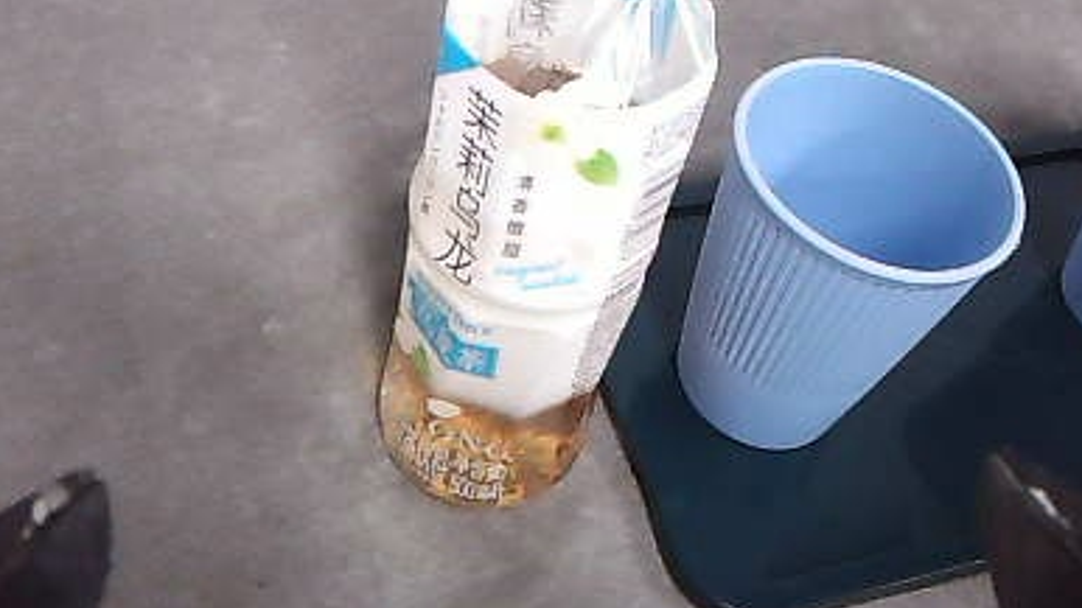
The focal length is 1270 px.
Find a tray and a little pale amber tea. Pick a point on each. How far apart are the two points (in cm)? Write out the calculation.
Tray: pixel (892, 533), depth ≈ 39.5 cm
Little pale amber tea: pixel (542, 225), depth ≈ 28.4 cm
Gap in the image plane ≈ 14.6 cm
Depth gap = 39.5 - 28.4 = 11.1 cm
Total distance = √(gap in the image plane² + depth gap²) = √(14.6² + 11.1²) = 18.3 cm
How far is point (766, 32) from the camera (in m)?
0.552
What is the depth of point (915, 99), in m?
0.375
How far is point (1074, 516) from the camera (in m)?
0.105
